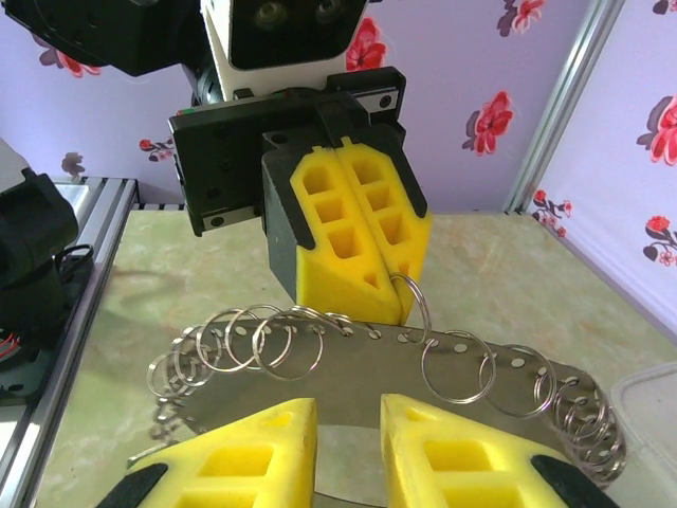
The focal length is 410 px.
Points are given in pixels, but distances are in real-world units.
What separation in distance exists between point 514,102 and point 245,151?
720 mm

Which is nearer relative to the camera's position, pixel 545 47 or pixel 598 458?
pixel 598 458

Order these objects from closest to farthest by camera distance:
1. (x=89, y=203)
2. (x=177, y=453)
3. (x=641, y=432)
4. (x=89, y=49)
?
(x=177, y=453) < (x=89, y=49) < (x=641, y=432) < (x=89, y=203)

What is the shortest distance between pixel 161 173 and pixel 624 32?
77.8cm

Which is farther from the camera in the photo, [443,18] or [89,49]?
[443,18]

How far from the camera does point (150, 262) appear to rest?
51.6 centimetres

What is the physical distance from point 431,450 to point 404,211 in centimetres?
9.0

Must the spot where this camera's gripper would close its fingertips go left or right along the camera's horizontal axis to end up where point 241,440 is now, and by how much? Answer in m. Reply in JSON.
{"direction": "left", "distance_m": 0.019}

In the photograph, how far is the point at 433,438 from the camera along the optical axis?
7.1 centimetres

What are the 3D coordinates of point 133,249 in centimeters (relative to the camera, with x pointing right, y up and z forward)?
(-27.0, 0.7, 53.2)

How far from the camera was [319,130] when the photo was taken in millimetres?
156

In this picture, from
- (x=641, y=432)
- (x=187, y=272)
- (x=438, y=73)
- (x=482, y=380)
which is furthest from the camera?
(x=438, y=73)

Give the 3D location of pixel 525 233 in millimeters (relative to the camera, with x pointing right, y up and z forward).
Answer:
(328, 38, 732)

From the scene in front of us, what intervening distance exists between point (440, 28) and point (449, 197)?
12.40 inches

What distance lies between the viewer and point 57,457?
0.315 m

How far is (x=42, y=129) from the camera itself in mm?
603

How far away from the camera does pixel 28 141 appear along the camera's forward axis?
0.608 m

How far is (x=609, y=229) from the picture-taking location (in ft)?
2.190

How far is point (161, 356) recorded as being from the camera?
15.97 inches

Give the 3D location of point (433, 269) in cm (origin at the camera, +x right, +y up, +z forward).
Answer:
(13.3, -2.1, 59.8)

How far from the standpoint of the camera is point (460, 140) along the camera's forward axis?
0.763m

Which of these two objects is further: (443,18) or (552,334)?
(443,18)

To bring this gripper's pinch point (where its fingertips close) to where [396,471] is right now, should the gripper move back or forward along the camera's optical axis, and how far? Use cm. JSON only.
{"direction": "back", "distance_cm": 2.2}

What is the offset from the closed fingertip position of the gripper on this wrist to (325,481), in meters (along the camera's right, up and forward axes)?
(-0.015, -0.147, 0.239)

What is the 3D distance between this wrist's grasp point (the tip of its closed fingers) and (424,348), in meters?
0.042

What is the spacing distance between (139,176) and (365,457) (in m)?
0.565

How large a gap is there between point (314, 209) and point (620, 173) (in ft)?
2.280
